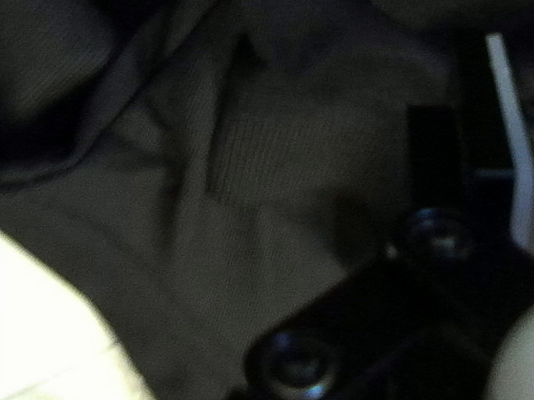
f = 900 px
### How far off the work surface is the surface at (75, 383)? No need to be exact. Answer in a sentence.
Its height is 0 cm.

